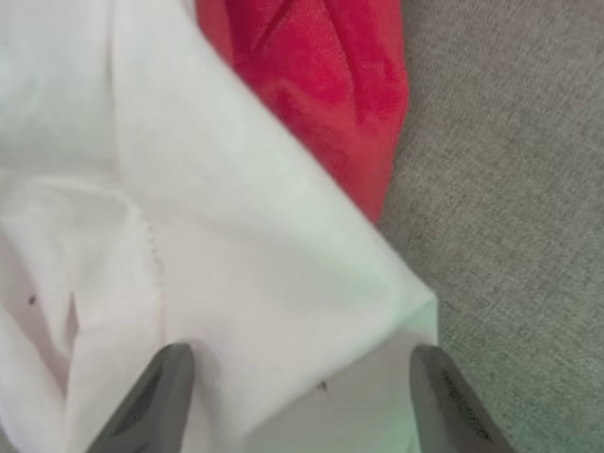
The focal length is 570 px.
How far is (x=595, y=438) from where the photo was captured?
4.45 inches

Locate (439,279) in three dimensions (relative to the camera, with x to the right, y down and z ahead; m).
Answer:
(0.032, 0.013, 0.131)

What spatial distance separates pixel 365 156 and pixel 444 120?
34mm

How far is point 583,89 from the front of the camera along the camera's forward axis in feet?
0.443

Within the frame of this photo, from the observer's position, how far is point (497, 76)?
0.142 metres

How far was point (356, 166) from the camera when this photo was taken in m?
0.118

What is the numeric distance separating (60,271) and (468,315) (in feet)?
0.282

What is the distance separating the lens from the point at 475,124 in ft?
0.457

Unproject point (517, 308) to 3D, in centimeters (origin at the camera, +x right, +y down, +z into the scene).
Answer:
(4.7, 1.8, 12.4)

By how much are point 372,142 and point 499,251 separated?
39 mm

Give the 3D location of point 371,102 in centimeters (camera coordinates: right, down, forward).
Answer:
(1.5, -2.6, 12.2)

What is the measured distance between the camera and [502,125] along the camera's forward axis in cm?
13.8

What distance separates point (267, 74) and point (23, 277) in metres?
0.062

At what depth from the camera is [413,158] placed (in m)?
0.141

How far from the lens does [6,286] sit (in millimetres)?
103

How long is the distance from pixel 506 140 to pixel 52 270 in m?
0.104

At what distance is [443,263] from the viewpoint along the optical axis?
0.132 metres
